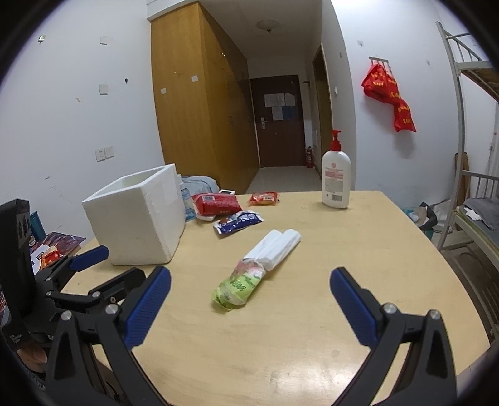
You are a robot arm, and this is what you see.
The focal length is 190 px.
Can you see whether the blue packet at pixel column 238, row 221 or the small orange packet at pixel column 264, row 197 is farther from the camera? small orange packet
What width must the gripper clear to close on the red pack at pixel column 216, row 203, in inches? 2.3
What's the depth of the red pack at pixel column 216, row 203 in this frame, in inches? 18.5
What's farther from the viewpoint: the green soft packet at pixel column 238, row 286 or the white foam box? white foam box
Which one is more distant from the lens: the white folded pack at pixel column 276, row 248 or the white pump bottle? white pump bottle
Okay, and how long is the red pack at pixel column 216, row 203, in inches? 4.4
